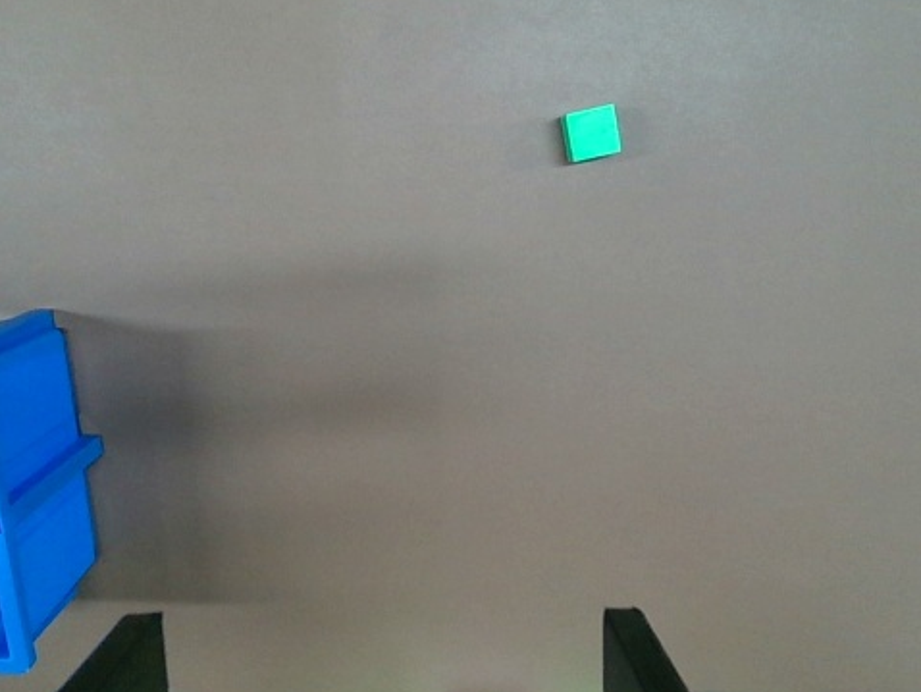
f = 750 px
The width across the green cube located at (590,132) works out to 4.0 cm.
